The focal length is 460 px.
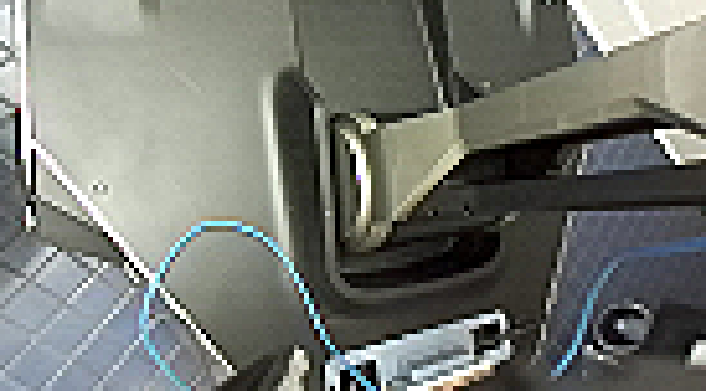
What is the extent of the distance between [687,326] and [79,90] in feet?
3.56

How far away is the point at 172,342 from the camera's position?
2.269ft

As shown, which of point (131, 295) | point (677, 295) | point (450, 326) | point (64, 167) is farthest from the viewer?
point (677, 295)

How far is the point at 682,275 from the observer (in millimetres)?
1249

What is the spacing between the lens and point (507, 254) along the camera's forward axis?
0.53 meters

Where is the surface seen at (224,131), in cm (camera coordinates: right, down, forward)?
(-11.3, -5.7, 40.5)

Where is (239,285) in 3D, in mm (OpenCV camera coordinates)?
(-98, 78, 402)

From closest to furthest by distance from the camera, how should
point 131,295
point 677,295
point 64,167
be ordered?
point 64,167 → point 131,295 → point 677,295

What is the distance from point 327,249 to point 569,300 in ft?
2.79

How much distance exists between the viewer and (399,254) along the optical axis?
1.689 ft

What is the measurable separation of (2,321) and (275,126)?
47.9cm

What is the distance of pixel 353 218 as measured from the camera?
39.2 cm

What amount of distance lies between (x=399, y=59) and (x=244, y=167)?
0.26 m

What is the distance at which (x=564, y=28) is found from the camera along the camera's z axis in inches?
24.71

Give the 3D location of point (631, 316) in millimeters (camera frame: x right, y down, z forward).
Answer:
(634, 276, 1041)

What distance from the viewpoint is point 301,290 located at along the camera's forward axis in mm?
414

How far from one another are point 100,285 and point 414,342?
456 millimetres

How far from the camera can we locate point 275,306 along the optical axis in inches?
16.33

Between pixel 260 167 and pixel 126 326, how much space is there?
1.334ft

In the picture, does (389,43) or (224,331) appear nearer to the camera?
(224,331)

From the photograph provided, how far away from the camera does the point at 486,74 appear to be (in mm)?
572

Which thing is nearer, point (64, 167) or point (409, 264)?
point (64, 167)

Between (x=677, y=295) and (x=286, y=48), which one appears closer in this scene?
(x=286, y=48)
